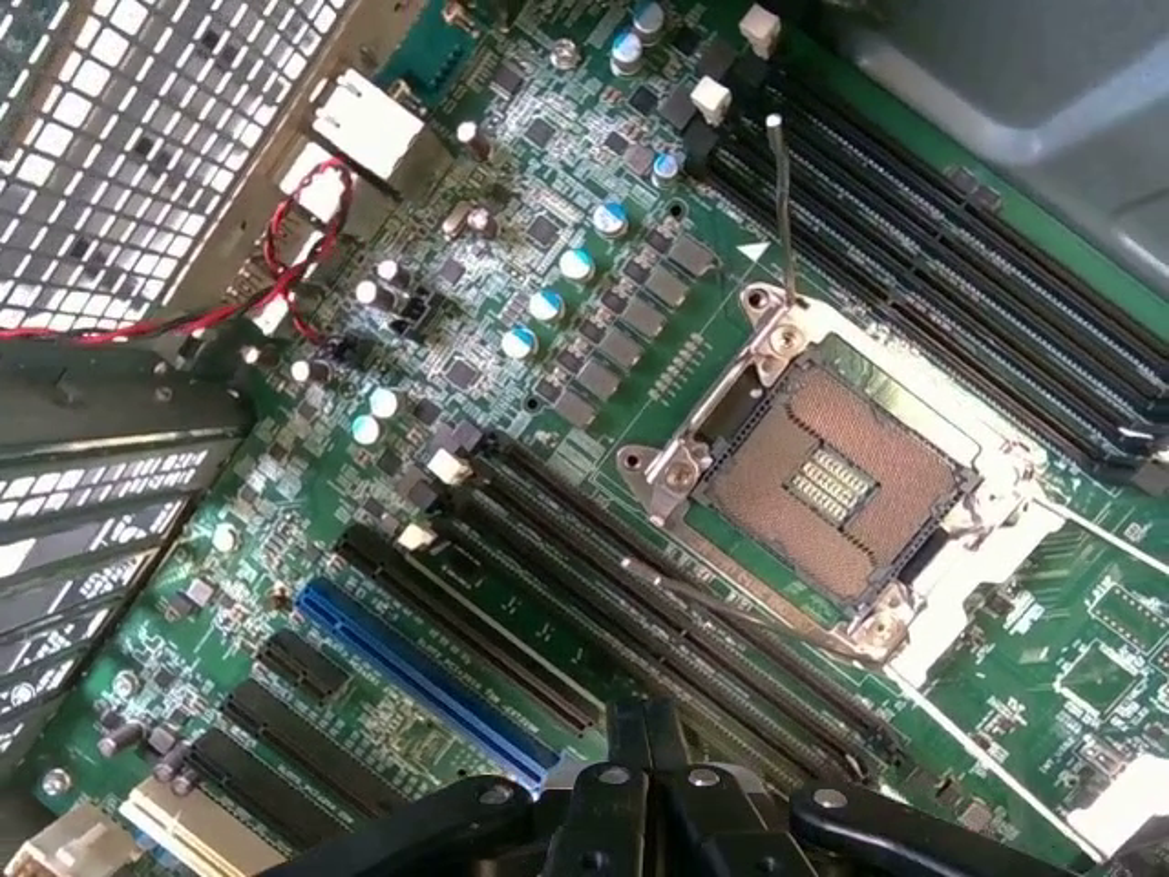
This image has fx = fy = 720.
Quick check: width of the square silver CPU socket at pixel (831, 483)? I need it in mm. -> about 88 mm
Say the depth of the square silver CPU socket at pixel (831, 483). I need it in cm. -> about 20.0 cm
